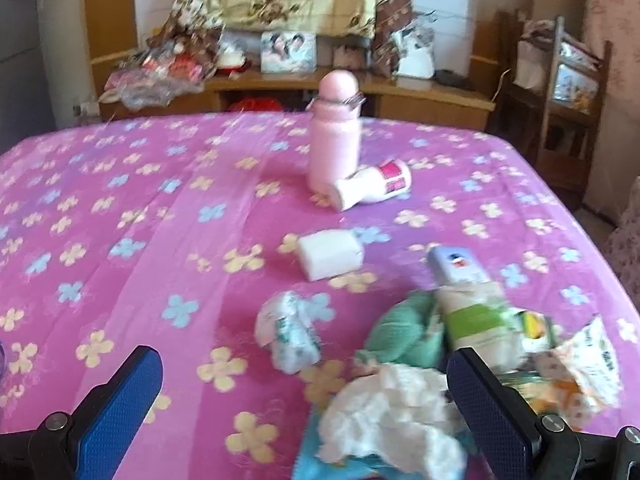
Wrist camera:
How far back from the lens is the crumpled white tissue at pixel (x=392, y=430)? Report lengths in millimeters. 181 mm
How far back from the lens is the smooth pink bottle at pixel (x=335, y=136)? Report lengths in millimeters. 404 mm
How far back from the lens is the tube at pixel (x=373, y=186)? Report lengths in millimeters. 424 mm
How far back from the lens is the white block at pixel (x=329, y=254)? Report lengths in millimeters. 328 mm
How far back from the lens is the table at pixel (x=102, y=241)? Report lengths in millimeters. 384 mm
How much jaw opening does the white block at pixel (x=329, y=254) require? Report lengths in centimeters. 6.4 cm
